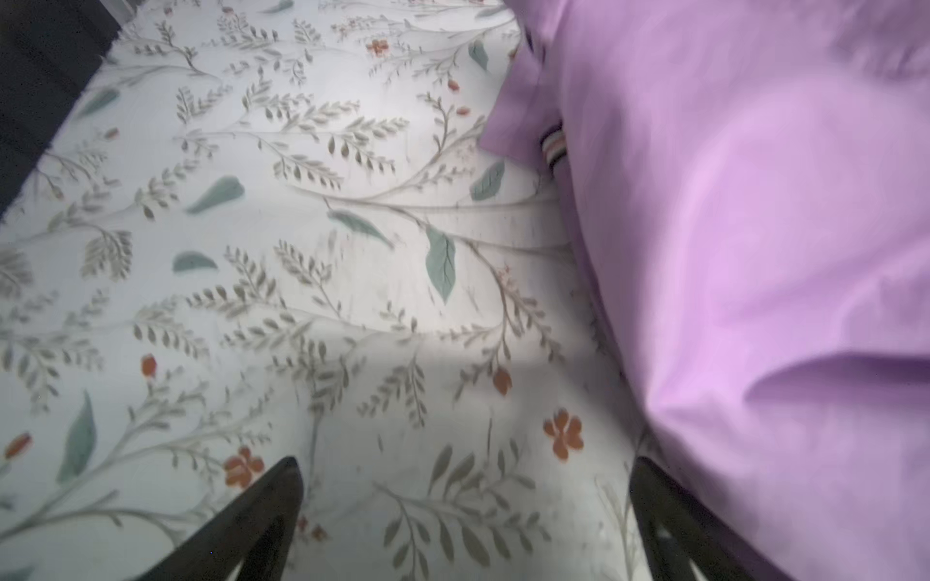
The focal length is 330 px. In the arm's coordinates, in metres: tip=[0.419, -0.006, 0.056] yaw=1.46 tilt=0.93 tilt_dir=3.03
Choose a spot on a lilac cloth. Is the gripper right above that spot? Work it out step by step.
Lilac cloth: pixel (747, 119)
Spot straight below the gripper: (465, 472)
Gap right in the image ≈ 0.061 m
Gap up in the image ≈ 0.063 m
Image right, in the arm's axes = (cos(yaw), sin(yaw)) = (cos(1.46), sin(1.46)) = (0.111, 0.994)
Image up, in the arm's axes = (-sin(yaw), cos(yaw)) = (-0.994, 0.111)
Move = gap right × image right + gap up × image up = 0.061 × (0.111, 0.994) + 0.063 × (-0.994, 0.111) = (-0.056, 0.068) m
New position = tip + move = (0.419, -0.006) + (-0.056, 0.068) = (0.363, 0.062) m
Distance to move = √((-0.056)² + 0.068²) = 0.088 m
Lined up (within 0.02 m)? 0.088 ≥ 0.02, so no
